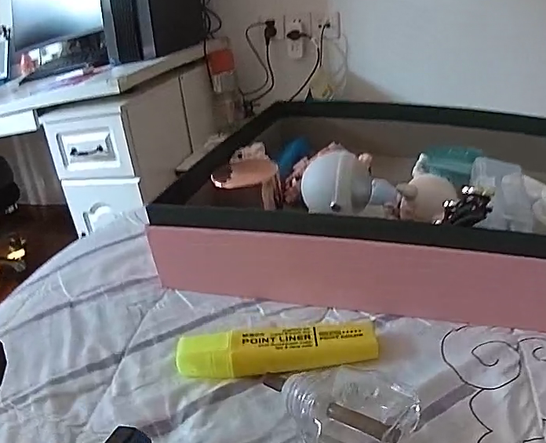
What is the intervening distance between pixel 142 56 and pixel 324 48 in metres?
0.529

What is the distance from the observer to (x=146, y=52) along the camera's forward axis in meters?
1.246

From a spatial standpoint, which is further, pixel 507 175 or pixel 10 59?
pixel 10 59

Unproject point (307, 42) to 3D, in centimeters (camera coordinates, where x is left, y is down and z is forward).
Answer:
(-8.6, -54.1, 138.9)

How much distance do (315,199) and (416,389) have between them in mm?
128

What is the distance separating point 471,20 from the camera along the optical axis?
1.197m

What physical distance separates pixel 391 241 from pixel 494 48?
1.218 metres

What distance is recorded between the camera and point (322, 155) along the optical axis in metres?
0.297

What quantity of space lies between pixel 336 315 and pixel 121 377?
12.5 centimetres

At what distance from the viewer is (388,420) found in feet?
0.640

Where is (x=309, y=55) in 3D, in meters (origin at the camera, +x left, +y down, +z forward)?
(-0.095, -0.505, 1.404)

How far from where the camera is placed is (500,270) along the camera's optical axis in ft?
0.737

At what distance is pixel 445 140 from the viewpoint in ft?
1.408

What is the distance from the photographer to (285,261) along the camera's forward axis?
0.888 ft

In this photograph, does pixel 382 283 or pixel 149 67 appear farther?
pixel 149 67

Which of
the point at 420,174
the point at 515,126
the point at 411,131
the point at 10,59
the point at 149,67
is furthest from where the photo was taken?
the point at 10,59

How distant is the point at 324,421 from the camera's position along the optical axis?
200 millimetres

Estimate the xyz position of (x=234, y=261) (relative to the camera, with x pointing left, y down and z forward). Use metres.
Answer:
(0.022, 0.023, 0.283)

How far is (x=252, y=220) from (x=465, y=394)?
0.145 m

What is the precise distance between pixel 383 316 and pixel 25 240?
220.5 cm

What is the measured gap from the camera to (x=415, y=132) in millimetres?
438

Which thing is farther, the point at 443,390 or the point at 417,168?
the point at 417,168

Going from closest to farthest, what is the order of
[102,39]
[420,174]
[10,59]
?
[420,174] < [102,39] < [10,59]
